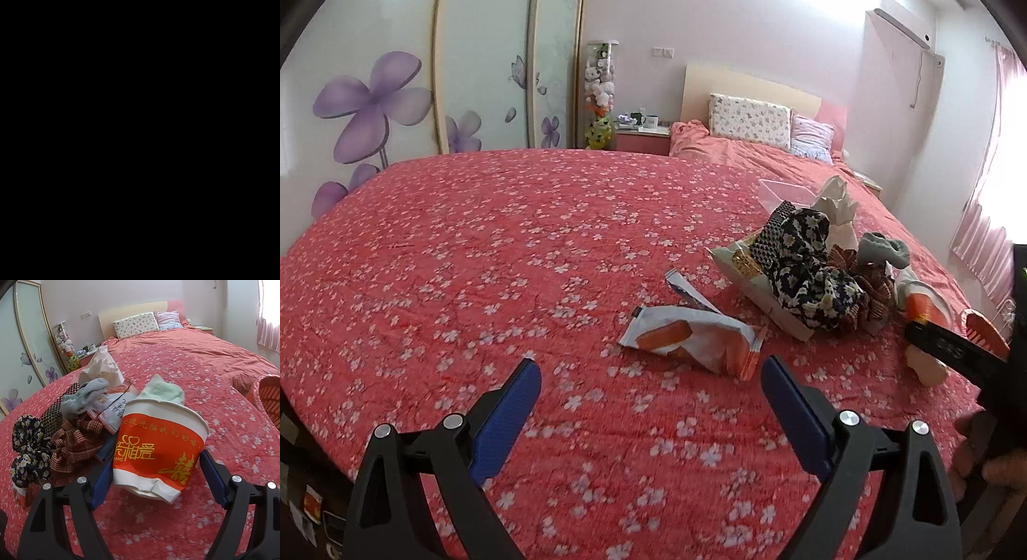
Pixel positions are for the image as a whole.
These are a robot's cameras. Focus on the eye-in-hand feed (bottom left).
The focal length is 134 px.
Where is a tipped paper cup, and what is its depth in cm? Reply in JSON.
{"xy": [160, 450], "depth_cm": 10.1}
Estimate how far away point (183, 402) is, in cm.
15.9
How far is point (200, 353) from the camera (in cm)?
100.2
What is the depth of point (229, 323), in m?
2.04
